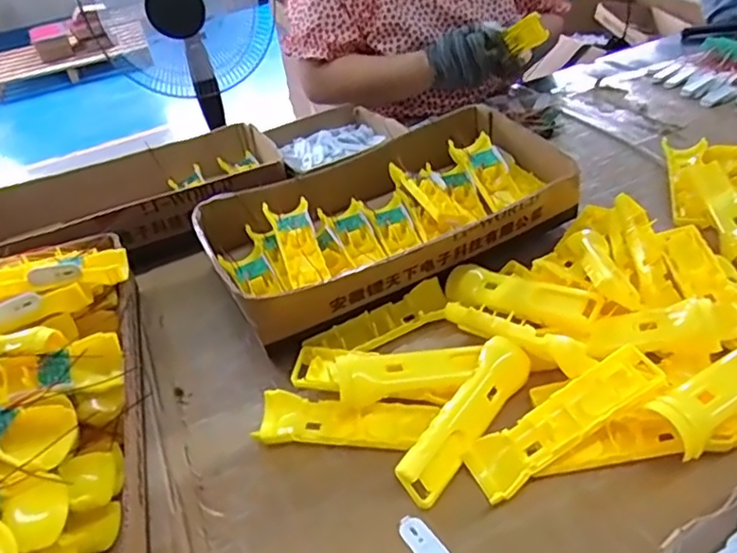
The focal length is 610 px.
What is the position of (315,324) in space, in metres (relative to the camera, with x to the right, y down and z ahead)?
(-0.053, 0.048, 0.621)

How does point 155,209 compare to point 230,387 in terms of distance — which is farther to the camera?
point 155,209

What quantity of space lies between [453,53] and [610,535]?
696mm

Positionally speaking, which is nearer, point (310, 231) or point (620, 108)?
point (310, 231)

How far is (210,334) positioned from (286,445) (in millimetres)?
190

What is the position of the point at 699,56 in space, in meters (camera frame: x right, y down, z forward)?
(0.563, -0.375, 1.044)

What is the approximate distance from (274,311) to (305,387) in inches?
3.20

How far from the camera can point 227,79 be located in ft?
4.904

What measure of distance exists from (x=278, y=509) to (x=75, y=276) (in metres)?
0.303

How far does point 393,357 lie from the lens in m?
0.549

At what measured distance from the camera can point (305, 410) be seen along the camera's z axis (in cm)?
55.7

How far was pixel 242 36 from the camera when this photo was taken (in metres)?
1.413

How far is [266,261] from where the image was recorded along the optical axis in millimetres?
703

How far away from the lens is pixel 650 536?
44.7 cm

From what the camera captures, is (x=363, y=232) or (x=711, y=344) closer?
(x=711, y=344)

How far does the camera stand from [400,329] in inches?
24.72

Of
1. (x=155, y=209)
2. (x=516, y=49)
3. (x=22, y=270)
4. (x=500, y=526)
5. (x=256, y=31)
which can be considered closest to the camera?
(x=500, y=526)

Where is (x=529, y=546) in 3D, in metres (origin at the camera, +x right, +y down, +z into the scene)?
(0.118, 0.199, 0.450)

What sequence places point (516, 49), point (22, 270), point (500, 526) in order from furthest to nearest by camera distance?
point (516, 49)
point (22, 270)
point (500, 526)

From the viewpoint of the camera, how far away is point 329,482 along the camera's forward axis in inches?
20.38

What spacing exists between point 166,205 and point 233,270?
14.4cm

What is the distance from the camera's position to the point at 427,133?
81.2cm

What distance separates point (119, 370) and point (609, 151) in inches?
27.10
